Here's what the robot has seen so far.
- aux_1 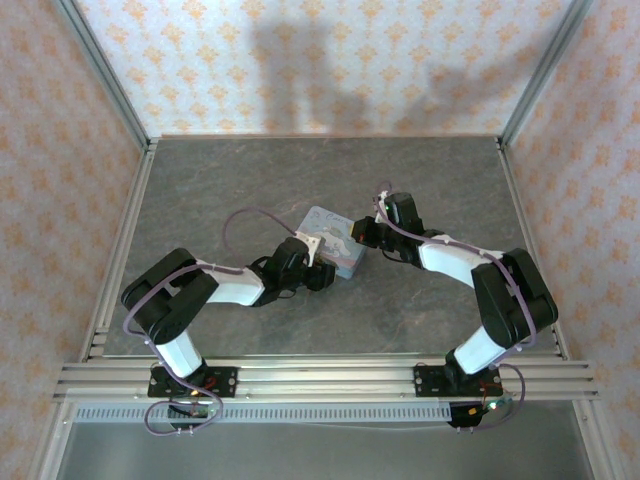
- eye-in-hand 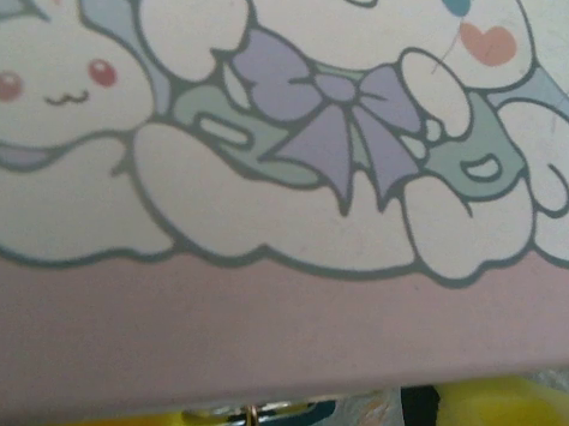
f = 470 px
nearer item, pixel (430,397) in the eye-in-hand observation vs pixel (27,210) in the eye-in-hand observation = pixel (27,210) in the eye-in-hand observation
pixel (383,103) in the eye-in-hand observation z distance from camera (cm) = 5.0
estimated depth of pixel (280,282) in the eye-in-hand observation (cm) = 4.1
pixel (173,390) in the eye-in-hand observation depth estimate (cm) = 3.7
